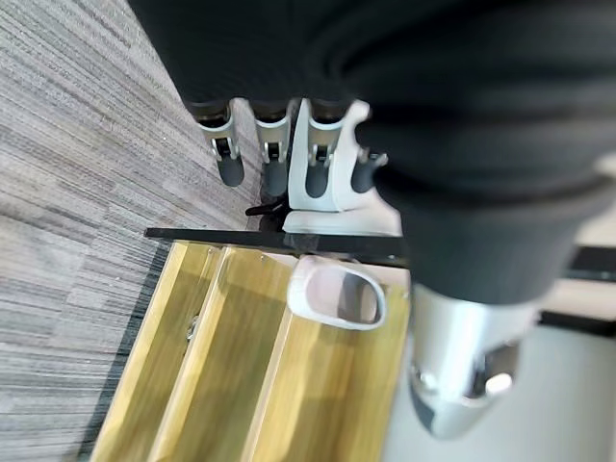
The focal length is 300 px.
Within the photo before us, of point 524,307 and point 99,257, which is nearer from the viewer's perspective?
point 524,307

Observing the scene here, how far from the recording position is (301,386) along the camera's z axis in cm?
44.7

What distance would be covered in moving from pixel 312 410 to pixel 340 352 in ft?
0.33

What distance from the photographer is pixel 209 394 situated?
1.705 feet

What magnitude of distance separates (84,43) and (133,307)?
531mm

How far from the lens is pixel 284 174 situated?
177 mm

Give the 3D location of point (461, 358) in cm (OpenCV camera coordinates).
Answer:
(3.2, 2.4, 6.7)

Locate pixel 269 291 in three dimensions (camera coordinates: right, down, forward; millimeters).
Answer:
(-97, 84, 611)

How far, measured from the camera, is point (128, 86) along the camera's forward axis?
62.2cm

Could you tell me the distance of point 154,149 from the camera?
2.222ft

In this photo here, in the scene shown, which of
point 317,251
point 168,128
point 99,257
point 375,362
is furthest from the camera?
point 168,128

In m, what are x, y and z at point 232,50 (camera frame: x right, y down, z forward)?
(-0.018, -0.043, 0.065)

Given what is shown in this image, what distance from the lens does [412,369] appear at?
0.08 metres

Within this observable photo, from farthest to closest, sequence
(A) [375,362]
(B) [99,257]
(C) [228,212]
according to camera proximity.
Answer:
(C) [228,212]
(B) [99,257]
(A) [375,362]

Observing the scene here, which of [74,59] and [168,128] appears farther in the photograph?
[168,128]

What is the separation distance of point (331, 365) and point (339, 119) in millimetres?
460

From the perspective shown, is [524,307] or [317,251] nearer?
[524,307]

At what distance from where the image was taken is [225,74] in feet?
0.24

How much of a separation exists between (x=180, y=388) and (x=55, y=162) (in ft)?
1.52

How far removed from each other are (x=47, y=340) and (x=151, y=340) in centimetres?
17.7

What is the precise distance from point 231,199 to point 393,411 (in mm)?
660

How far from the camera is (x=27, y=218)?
518 millimetres

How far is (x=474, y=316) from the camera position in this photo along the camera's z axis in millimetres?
61
